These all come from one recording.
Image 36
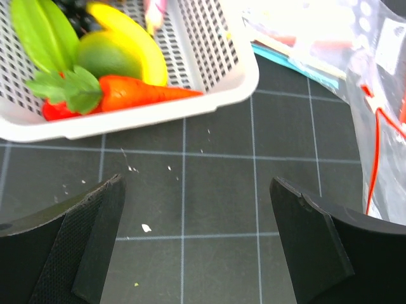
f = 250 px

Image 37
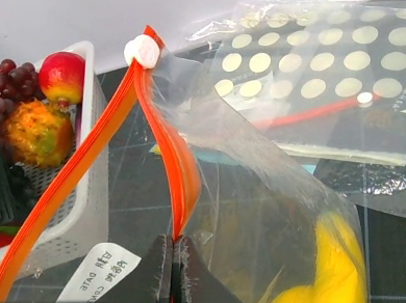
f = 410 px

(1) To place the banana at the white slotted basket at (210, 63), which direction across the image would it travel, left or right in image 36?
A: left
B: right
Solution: B
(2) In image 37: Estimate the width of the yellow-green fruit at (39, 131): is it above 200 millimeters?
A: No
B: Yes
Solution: A
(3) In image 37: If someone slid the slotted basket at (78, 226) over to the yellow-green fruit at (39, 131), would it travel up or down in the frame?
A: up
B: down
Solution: A
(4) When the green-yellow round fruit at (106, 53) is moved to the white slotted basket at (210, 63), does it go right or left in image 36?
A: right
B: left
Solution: A
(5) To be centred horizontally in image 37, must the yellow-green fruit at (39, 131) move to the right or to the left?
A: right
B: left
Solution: A
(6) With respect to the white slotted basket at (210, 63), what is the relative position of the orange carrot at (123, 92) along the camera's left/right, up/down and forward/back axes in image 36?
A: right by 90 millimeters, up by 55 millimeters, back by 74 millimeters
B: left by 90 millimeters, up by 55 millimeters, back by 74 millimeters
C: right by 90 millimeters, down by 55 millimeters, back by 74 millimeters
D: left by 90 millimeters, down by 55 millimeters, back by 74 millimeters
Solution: D
